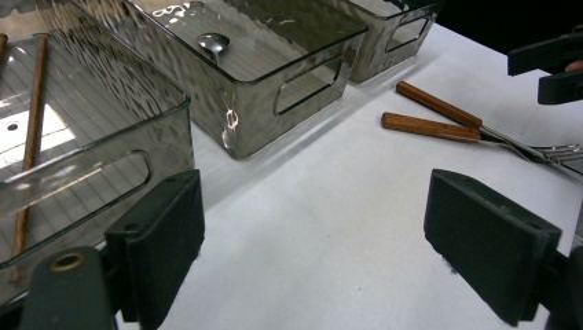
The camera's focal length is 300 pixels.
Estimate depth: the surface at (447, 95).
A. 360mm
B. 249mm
A.
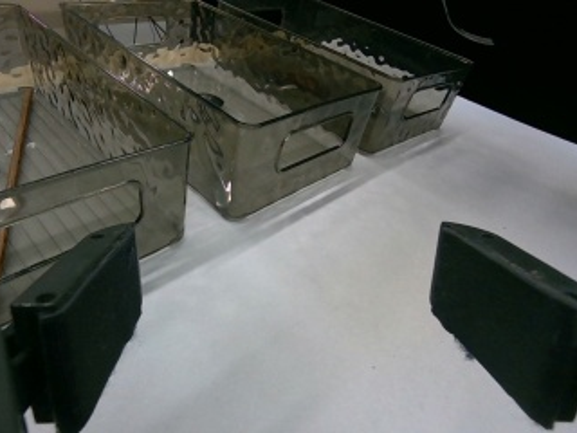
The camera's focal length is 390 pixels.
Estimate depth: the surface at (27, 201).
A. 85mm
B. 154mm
B.
